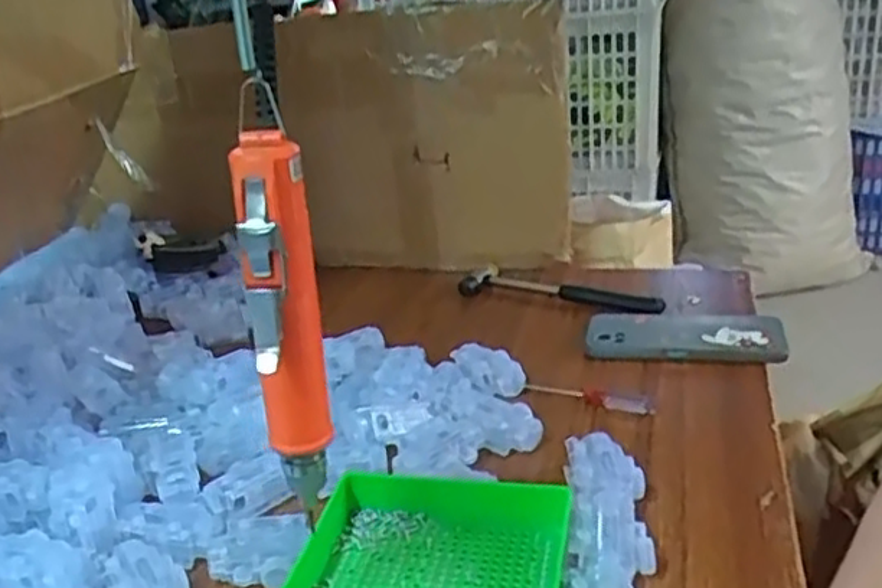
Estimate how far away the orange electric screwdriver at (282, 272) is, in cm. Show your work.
Edge pixels: (253, 73), (307, 525)
True size across the view ~ 21.8 cm
Size in pixels = sqrt((307 - 253)**2 + (525 - 73)**2) = 455 px
Focal length ~ 870 px
Depth = focal length * true size / size in pixels = 870 * 21.8 / 455 = 41.7 cm
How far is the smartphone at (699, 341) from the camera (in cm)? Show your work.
Edge pixels: (584, 337), (786, 339)
True size across the view ~ 17.4 cm
Size in pixels = sqrt((786 - 584)**2 + (339 - 337)**2) = 202 px
Depth = focal length * true size / size in pixels = 870 * 17.4 / 202 = 74.9 cm
